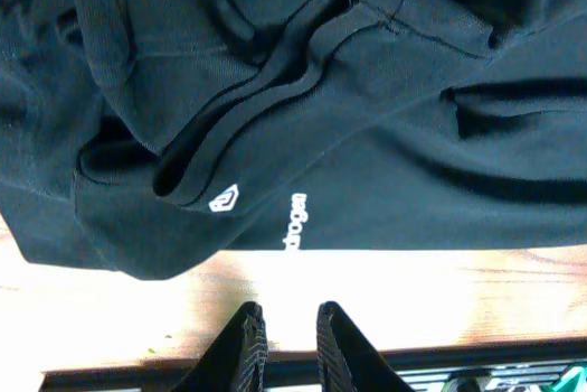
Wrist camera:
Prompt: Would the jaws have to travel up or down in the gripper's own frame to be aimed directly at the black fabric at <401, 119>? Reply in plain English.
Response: In the gripper's frame, the vertical direction toward the black fabric at <401, 119> is up.

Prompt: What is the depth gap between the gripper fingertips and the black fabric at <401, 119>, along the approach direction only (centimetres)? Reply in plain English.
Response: Only counting the approach direction, the black fabric at <401, 119> is forward of the fingertip plane by 12.2 cm.

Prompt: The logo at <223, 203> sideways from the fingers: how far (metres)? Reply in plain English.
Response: The left-right offset of the logo at <223, 203> with respect to the end effector is 0.036 m to the left.

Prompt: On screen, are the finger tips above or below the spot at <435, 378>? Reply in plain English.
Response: In the image, the finger tips are above the spot at <435, 378>.

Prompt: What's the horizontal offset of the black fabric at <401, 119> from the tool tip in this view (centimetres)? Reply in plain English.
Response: The sideways correction needed to align the end effector with the black fabric at <401, 119> is 6.0 cm to the right.

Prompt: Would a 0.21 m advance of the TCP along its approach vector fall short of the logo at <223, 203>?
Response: no

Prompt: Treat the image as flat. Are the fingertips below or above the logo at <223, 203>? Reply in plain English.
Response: The fingertips appear below the logo at <223, 203> in the image.

